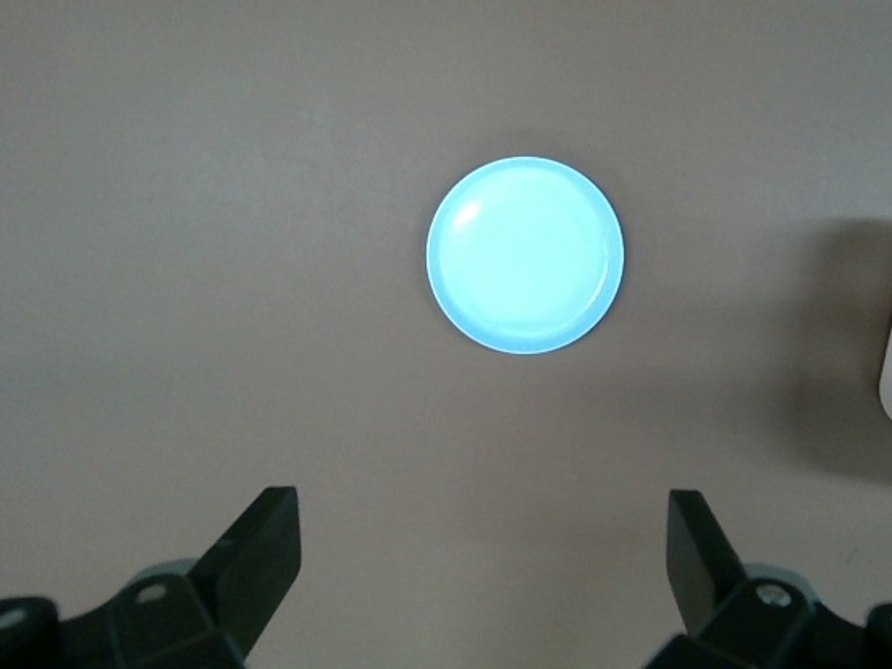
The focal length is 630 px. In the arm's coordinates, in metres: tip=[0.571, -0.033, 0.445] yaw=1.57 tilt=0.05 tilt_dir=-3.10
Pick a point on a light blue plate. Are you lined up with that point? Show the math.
Light blue plate: pixel (527, 256)
Going straight down, the gripper lands at: (513, 332)
Offset right in the picture ≈ 0.015 m
Offset up in the picture ≈ 0.074 m
Picture right, in the arm's axes = (cos(yaw), sin(yaw)) = (cos(1.57), sin(1.57)) = (0.001, 1.000)
Picture up, in the arm's axes = (-sin(yaw), cos(yaw)) = (-1.000, 0.001)
Move = offset right · picture right + offset up · picture up = 0.015 · (0.001, 1.000) + 0.074 · (-1.000, 0.001) = (-0.074, 0.015) m
Goal = tip + move = (0.571, -0.033) + (-0.074, 0.015) = (0.497, -0.018) m
Length of the move = √((-0.074)² + 0.015²) = 0.076 m
Lined up (within 0.02 m)? 0.076 ≥ 0.02, so no
